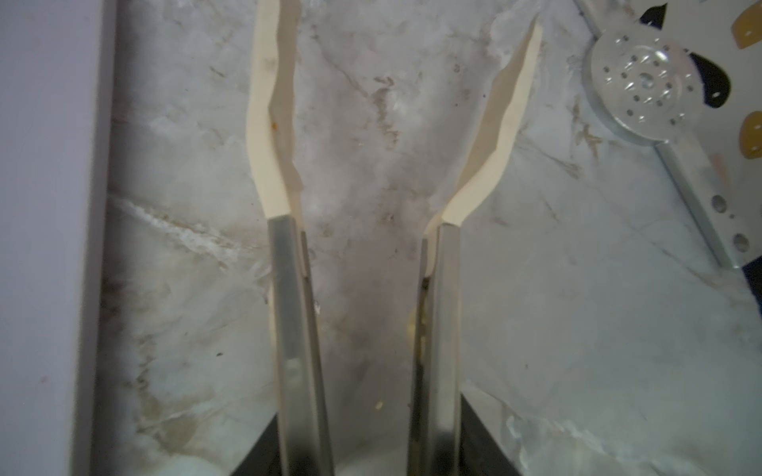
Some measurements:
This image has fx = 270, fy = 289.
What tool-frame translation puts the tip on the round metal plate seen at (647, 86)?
right by 15.0 cm / up by 9.0 cm / forward by 10.0 cm

